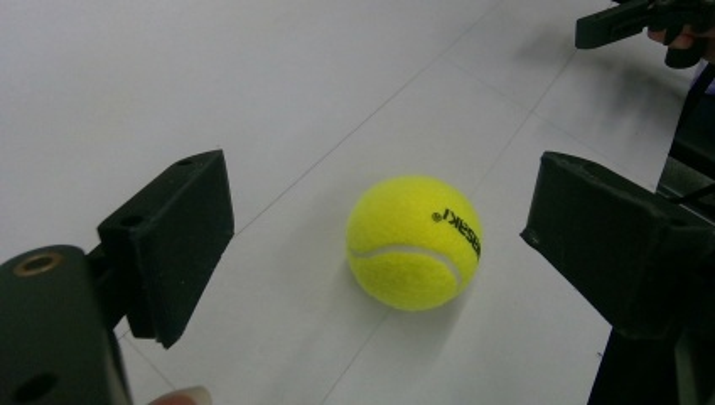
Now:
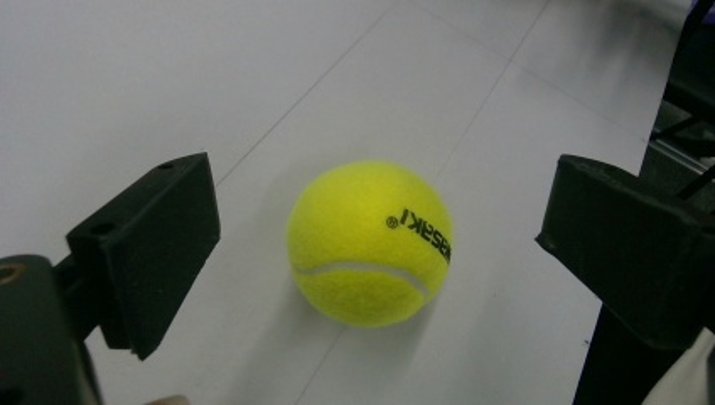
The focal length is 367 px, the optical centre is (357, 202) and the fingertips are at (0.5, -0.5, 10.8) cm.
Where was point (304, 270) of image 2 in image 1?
[362, 254]
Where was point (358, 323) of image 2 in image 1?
[402, 304]
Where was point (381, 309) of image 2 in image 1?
[424, 288]
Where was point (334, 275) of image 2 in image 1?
[388, 256]
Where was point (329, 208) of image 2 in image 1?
[387, 204]
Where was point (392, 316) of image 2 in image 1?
[431, 296]
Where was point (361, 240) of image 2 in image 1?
[412, 228]
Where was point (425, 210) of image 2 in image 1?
[462, 212]
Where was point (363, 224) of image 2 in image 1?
[414, 216]
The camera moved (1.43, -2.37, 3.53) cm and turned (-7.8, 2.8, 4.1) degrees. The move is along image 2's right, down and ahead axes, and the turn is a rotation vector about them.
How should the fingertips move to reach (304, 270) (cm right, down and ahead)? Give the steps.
Match in image 1: (362, 254)
Lens distortion: small
Without the rotation = (362, 254) rotated by (7.8, -2.8, -4.1) degrees = (346, 204)
Disparity in y = 204 - 270 = -66 px
Pixels from centre = 204 - 202 = 2 px
Depth = (focal length · move down - pixels from centre · move ahead) / disparity = (367 · (-2.37) - 2 · 3.53) / (-66) = (-869.79 - 7.06) / (-66) = -876.85 / (-66) = 13.3 cm
Right of the camera = (x - centre x) · depth / focal length = (304 - 357) · 13.3 / 367 = -1.9 cm
Down from the camera = (y - centre y) · depth / focal length = (270 - 202) · 13.3 / 367 = 2.5 cm
From the fingertips = (right, down, depth) - fingertips = (-1.9, 2.5, 13.3) - (0.5, -0.5, 10.8) = (-2.4, 3.0, 2.5) cm
If I closed now, would that point be between the fingertips? no
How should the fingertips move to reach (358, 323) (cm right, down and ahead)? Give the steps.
Match in image 1: (402, 304)
Lens distortion: small
Without the rotation = (402, 304) rotated by (7.8, -2.8, -4.1) degrees = (388, 249)
Disparity in y = 249 - 323 = -74 px
Pixels from centre = 249 - 202 = 47 px
Depth = (focal length · move down - pixels from centre · move ahead) / disparity = (367 · (-2.37) - 47 · 3.53) / (-74) = (-869.79 - 165.91) / (-74) = -1035.7 / (-74) = 14.0 cm
Right of the camera = (x - centre x) · depth / focal length = (358 - 357) · 14.0 / 367 = 0.0 cm
Down from the camera = (y - centre y) · depth / focal length = (323 - 202) · 14.0 / 367 = 4.6 cm
From the fingertips = (right, down, depth) - fingertips = (0.0, 4.6, 14.0) - (0.5, -0.5, 10.8) = (-0.5, 5.1, 3.2) cm
If I closed now, would that point be between the fingertips? no
